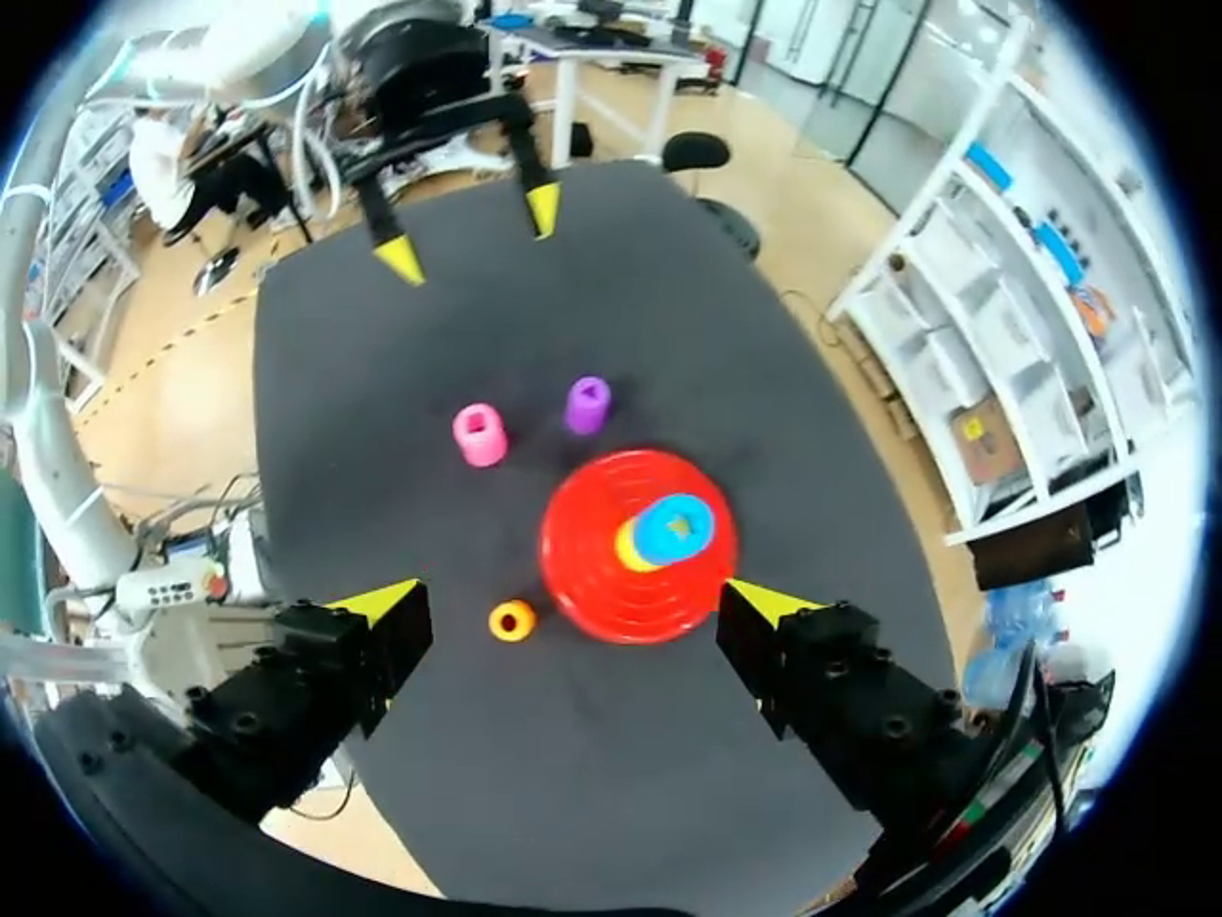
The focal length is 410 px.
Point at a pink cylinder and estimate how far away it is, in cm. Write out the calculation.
Position in the image: (482, 440)
Endpoints: (456, 443), (503, 427)
Size in the image = sqrt((503 - 456)**2 + (443 - 427)**2) = 50 px
True size ~ 4.1 cm
Distance from the camera = focal length * true size / size in the image = 410 * 4.1 / 50 = 33.6 cm
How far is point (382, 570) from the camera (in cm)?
31.8
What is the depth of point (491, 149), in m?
1.679
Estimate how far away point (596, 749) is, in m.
0.278
